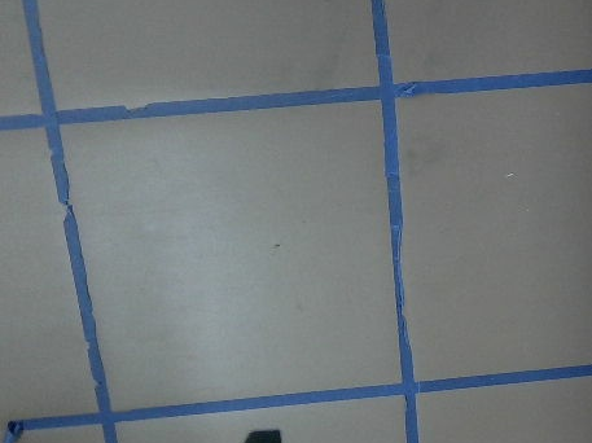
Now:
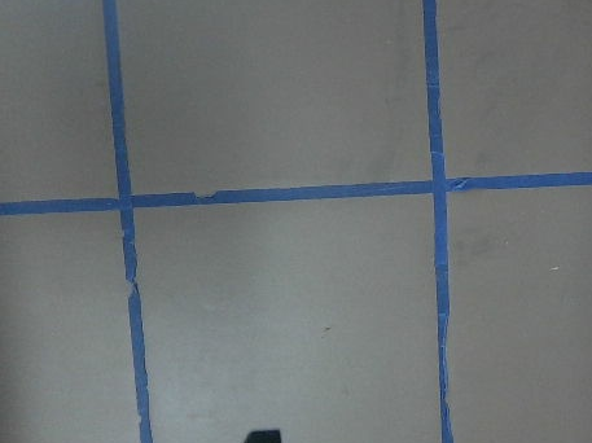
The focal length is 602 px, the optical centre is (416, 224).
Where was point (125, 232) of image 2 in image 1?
[52, 151]
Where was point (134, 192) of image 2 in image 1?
[58, 107]
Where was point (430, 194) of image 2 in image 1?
[378, 101]
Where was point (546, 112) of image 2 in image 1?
[496, 8]
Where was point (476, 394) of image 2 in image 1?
[432, 305]
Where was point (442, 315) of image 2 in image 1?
[395, 227]
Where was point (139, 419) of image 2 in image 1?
[87, 345]
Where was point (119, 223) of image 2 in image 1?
[46, 141]
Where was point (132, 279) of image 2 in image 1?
[66, 200]
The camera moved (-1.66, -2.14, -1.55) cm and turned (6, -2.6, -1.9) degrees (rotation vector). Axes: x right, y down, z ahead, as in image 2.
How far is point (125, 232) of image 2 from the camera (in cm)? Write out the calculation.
Same point in image 1: (52, 151)
Lens distortion: small
With the camera's turn undone = (52, 151) rotated by (-6, 2.6, 1.9) degrees = (93, 204)
Shift in x = 93 - 125 = -32 px
Pixels from centre = 93 - 416 = -323 px
Depth = (focal length · move right - pixels from centre · move ahead) / shift = (602 · (-1.66) - (-323) · (-1.55)) / (-32) = (-999.32 - 500.65) / (-32) = -1499.97 / (-32) = 46.9 cm
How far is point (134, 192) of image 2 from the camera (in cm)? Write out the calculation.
Same point in image 1: (58, 107)
Lens distortion: small
With the camera's turn undone = (58, 107) rotated by (-6, 2.6, 1.9) degrees = (102, 163)
Shift in x = 102 - 134 = -32 px
Pixels from centre = 102 - 416 = -314 px
Depth = (focal length · move right - pixels from centre · move ahead) / shift = (602 · (-1.66) - (-314) · (-1.55)) / (-32) = (-999.32 - 486.7) / (-32) = -1486.02 / (-32) = 46.4 cm
